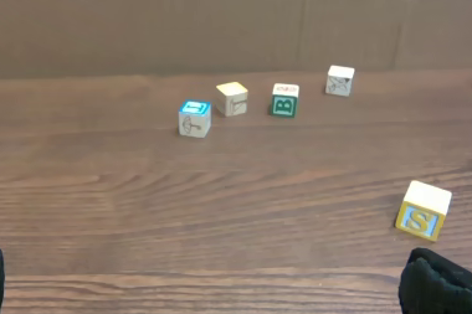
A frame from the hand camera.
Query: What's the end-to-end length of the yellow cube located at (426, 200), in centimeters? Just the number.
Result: 4.2
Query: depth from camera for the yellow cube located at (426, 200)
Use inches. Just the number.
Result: 12.4
